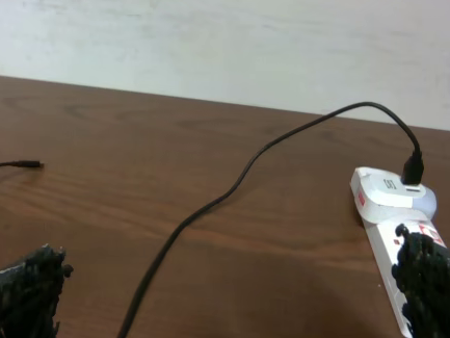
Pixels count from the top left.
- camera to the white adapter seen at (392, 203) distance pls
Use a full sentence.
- The depth of the white adapter seen at (392, 203) is 31.0 cm.
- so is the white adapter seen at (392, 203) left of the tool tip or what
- No
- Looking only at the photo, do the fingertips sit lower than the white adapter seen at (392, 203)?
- Yes.
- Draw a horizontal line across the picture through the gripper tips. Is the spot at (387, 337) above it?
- No.
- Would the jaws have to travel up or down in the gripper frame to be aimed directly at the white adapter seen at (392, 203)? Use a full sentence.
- In the gripper's own frame, pointing straight at the white adapter seen at (392, 203) requires the gripper to move down.
